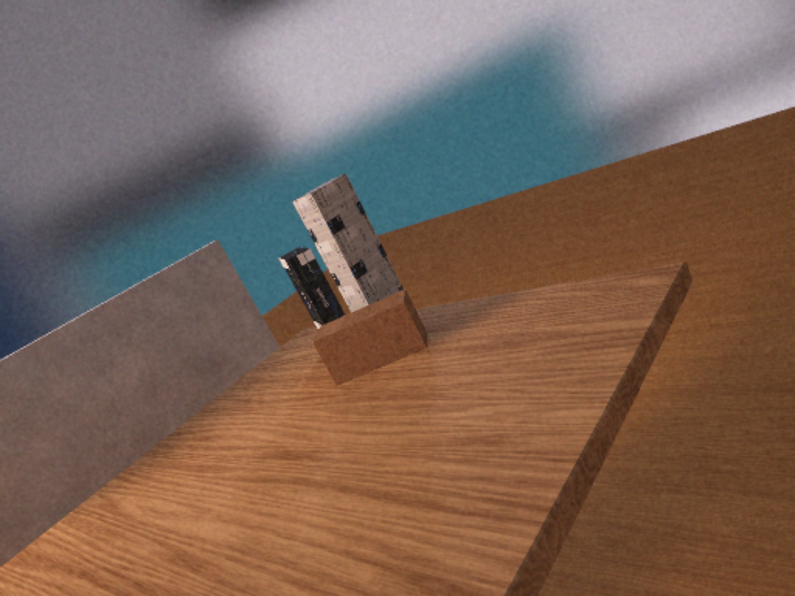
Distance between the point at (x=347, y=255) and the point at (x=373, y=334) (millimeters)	131
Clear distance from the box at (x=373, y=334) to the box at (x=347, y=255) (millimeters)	13
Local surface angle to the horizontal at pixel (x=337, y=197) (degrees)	90
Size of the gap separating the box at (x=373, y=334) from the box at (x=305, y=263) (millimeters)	74
